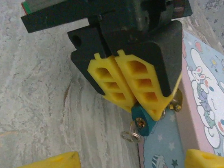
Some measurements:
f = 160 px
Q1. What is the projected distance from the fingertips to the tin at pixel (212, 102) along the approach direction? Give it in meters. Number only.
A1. 0.065

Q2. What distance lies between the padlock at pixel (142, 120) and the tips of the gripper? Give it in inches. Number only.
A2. 1.3

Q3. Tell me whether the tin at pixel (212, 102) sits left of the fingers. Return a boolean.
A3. false

